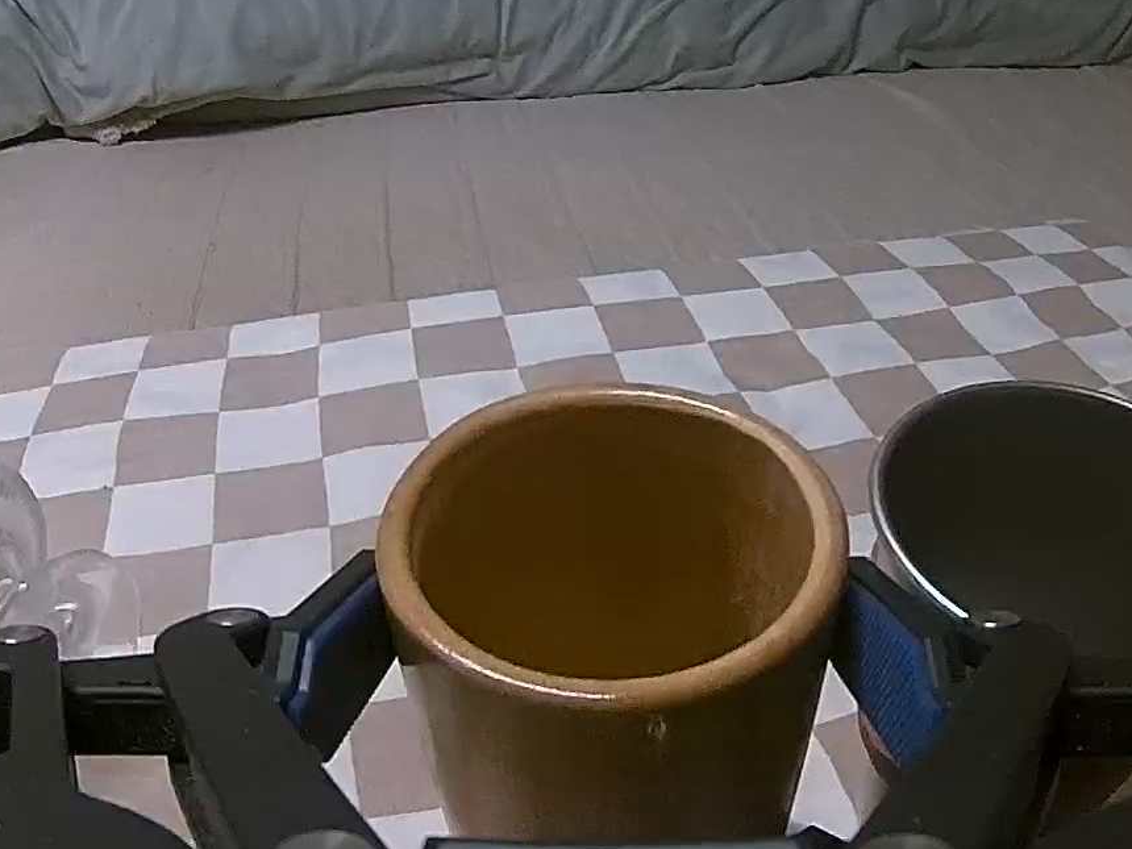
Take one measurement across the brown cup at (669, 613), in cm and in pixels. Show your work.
Real span ≈ 6.0 cm
Edge pixels: (388, 619), (838, 610)
Span in the image = √((838 − 388)² + (619 − 610)²) = 450 px
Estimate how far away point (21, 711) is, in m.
0.07
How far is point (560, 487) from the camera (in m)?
0.17
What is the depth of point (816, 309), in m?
0.45
